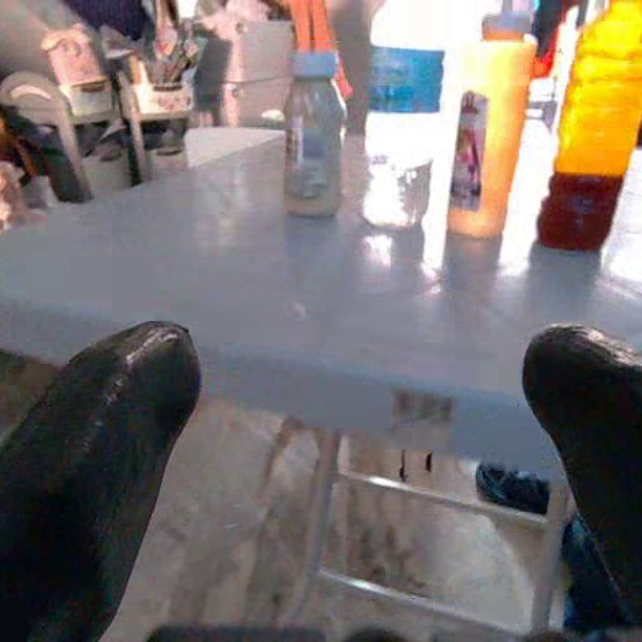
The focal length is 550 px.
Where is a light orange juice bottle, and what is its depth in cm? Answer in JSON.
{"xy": [490, 121], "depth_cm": 40.0}
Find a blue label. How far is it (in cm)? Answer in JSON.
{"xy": [405, 83], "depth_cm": 40.6}
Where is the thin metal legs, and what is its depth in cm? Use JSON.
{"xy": [323, 506], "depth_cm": 85.9}
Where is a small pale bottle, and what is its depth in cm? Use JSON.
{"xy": [314, 134], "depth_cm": 45.3}
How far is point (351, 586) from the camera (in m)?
0.962
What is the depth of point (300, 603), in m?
0.946
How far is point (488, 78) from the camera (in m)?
0.388
